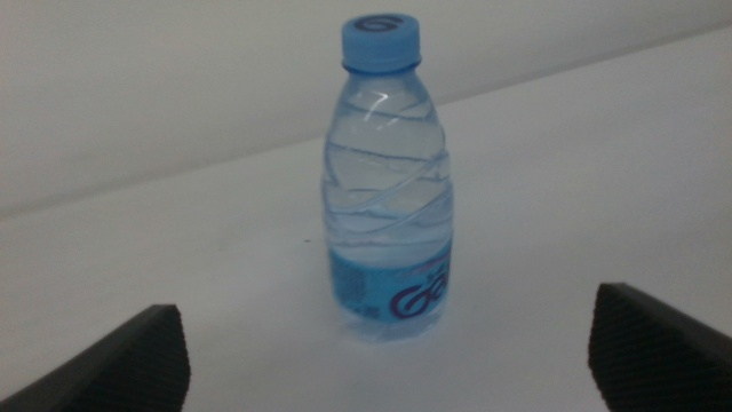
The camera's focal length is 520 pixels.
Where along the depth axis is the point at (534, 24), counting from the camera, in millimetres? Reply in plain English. Close to 557 mm.
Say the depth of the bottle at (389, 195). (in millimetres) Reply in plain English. The bottle at (389, 195) sits about 219 mm away.
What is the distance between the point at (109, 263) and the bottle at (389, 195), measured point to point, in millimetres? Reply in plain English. It comes to 232 mm.
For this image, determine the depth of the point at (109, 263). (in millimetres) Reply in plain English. 353 mm from the camera.
